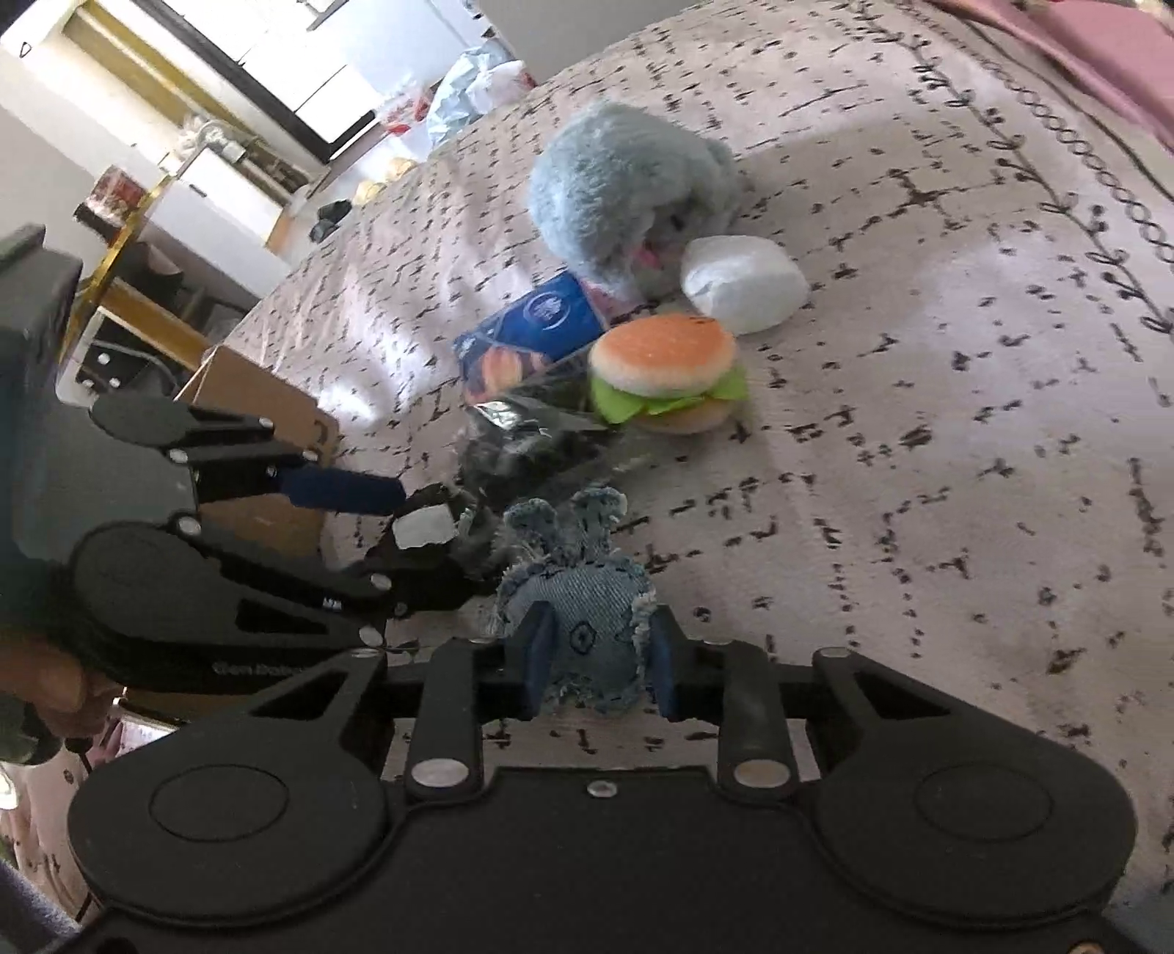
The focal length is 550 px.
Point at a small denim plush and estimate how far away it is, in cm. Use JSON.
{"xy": [601, 594], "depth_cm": 14.3}
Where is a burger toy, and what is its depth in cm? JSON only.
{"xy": [662, 372], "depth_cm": 17.4}
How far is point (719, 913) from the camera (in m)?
0.037
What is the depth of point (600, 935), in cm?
3.5
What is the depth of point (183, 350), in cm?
91.1
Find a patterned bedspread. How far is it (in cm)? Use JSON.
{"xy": [939, 485], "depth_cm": 14.4}
